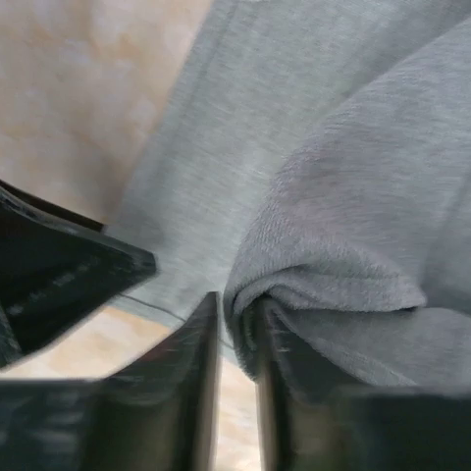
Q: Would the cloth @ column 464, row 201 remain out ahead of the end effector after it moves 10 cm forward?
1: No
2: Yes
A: 1
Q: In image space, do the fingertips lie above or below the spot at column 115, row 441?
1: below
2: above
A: 2
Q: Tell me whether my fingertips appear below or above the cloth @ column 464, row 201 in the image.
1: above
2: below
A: 2
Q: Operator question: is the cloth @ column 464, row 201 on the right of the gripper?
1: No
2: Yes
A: 2
